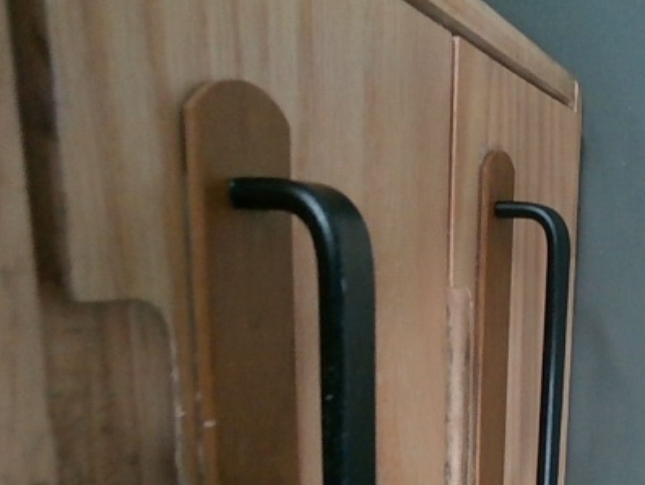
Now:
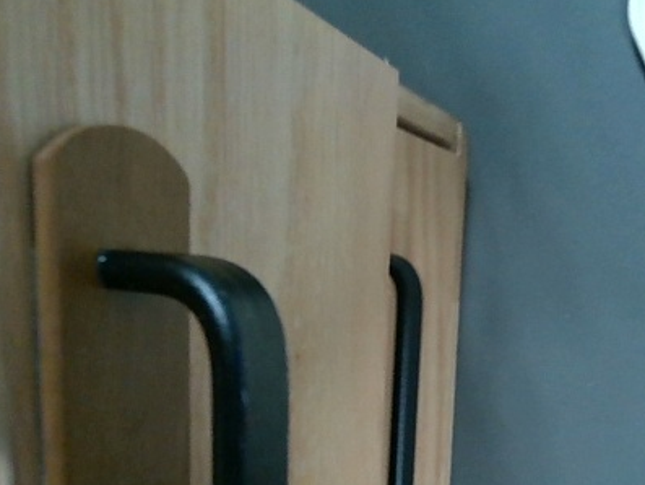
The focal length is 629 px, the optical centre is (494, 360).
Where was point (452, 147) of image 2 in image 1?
[570, 104]
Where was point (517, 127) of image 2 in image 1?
[634, 83]
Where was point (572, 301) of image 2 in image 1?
out of view
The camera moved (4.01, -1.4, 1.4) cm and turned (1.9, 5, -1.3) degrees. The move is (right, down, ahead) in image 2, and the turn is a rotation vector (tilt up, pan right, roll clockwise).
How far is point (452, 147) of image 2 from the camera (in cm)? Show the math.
In image 1: (570, 104)
Lens distortion: small
With the camera's turn undone = (570, 104) rotated by (-1.9, -5, 1.3) degrees = (520, 131)
Shift in x = 520 − 452 = 68 px
Pixels from centre = 520 − 494 = 26 px
Depth = (focal length × move right − pixels from centre × move ahead) / shift = (629 × 4.01 − 26 × 1.4) / 68 = (2522.29 − 36.4) / 68 = 2485.89 / 68 = 36.6 cm
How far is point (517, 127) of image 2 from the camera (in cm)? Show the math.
In image 1: (634, 83)
Lens distortion: small
With the camera's turn undone = (634, 83) rotated by (-1.9, -5, 1.3) degrees = (582, 114)
Shift in x = 582 − 517 = 65 px
Pixels from centre = 582 − 494 = 88 px
Depth = (focal length × move right − pixels from centre × move ahead) / shift = (629 × 4.01 − 88 × 1.4) / 65 = (2522.29 − 123.2) / 65 = 2399.09 / 65 = 36.9 cm
